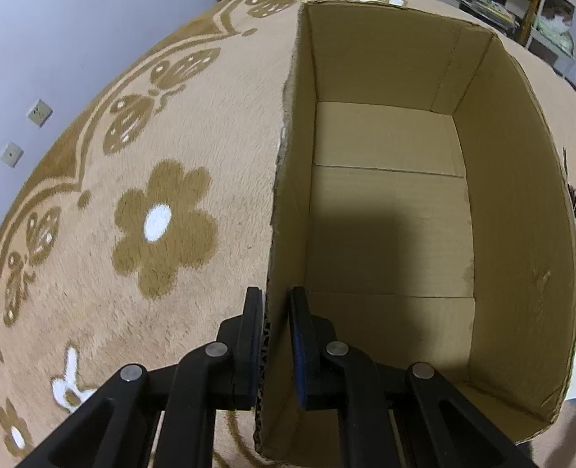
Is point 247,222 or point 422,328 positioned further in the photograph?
point 247,222

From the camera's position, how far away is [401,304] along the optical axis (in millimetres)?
173

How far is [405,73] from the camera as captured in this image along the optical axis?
17.0cm

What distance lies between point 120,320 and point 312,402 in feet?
0.653

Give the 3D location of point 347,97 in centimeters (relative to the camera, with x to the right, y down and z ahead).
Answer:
(5.2, -11.5, 21.2)

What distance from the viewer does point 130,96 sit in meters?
0.295

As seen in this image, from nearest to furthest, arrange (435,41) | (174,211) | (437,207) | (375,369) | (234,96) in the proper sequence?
(375,369), (435,41), (437,207), (174,211), (234,96)

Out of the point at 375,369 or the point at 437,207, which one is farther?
the point at 437,207

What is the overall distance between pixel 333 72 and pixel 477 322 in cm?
21.3

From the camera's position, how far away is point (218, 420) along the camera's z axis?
0.552 ft

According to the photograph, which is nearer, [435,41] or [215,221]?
[435,41]

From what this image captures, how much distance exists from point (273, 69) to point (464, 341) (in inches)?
11.95

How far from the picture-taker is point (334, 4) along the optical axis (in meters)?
0.124

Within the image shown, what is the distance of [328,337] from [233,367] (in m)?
0.032

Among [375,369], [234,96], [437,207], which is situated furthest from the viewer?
[234,96]

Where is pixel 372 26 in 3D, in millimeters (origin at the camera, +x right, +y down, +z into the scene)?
(56, -132, 135)

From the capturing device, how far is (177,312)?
0.633ft

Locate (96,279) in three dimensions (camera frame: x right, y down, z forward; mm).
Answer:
(-176, 44, 211)

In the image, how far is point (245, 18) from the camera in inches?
12.45

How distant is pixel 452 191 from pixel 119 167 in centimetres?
31.6

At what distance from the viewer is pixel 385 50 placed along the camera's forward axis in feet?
0.502

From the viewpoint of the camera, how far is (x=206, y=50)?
0.299 metres

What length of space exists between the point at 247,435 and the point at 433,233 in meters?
0.201
